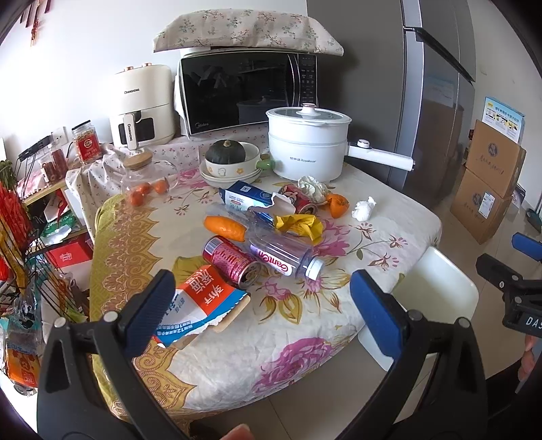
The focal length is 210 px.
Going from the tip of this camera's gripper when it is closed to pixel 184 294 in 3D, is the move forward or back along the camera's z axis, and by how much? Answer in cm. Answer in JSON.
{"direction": "forward", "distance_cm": 10.7}

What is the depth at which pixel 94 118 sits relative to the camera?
0.613m

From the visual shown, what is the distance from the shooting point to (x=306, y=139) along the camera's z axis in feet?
1.508

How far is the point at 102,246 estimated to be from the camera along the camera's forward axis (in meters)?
0.369

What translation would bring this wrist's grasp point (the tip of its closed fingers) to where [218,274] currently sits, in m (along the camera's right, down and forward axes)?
(-0.059, 0.050, 0.145)

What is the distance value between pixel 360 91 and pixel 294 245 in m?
0.680

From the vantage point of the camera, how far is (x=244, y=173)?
0.510 meters

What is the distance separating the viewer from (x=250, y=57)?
1.608ft

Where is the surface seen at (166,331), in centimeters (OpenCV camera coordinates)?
(-11.4, 14.2, 20.1)

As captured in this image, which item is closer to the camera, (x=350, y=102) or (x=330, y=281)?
(x=330, y=281)

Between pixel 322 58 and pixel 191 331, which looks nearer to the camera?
pixel 191 331

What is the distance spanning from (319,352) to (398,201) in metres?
0.430

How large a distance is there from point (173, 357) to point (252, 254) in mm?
195

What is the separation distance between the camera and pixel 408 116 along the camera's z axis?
478 mm

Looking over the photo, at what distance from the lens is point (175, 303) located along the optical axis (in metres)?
0.227

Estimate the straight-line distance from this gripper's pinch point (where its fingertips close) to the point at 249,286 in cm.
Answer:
19.1

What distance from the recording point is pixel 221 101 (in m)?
0.547

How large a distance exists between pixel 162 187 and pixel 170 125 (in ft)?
0.844

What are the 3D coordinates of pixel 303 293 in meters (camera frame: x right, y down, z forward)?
(0.061, 0.120, 0.291)

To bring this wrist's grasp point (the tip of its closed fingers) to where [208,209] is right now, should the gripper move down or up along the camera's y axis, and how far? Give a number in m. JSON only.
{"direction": "up", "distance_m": 0.043}

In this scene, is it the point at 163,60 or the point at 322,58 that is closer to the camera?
the point at 163,60

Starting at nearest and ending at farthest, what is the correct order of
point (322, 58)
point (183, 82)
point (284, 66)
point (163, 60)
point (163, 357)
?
point (163, 357) → point (183, 82) → point (284, 66) → point (163, 60) → point (322, 58)

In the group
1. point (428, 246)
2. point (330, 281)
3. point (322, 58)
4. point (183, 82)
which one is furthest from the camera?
point (322, 58)

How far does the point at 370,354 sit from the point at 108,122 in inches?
49.49

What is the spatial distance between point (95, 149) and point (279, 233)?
70.9cm

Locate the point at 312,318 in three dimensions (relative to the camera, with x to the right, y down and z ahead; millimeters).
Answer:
(69, 145, 254)

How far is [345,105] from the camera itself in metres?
0.722
